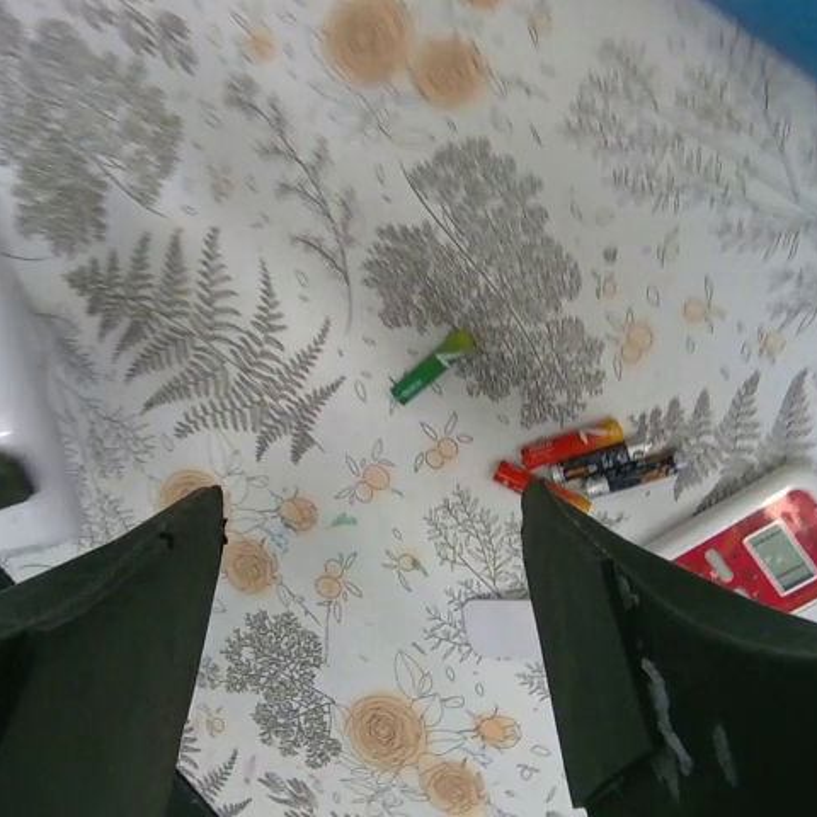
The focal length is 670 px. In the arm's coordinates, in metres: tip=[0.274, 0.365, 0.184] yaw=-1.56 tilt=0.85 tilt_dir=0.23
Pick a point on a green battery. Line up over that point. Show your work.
Green battery: pixel (458, 341)
Spot straight below the gripper: (460, 440)
Gap right in the image ≈ 0.000 m
Gap up in the image ≈ 0.045 m
Image right, in the arm's axes = (cos(yaw), sin(yaw)) = (cos(-1.56), sin(-1.56)) = (0.011, -1.000)
Image up, in the arm's axes = (-sin(yaw), cos(yaw)) = (1.000, 0.011)
Move = gap right × image right + gap up × image up = 0.000 × (0.011, -1.000) + 0.045 × (1.000, 0.011) = (0.045, 0.000) m
Target = tip + move = (0.274, 0.365) + (0.045, 0.000) = (0.319, 0.365) m
Distance to move = √(0.045² + 0.000²) = 0.045 m
Lined up already (within 0.02 m)? 0.045 ≥ 0.02, so no
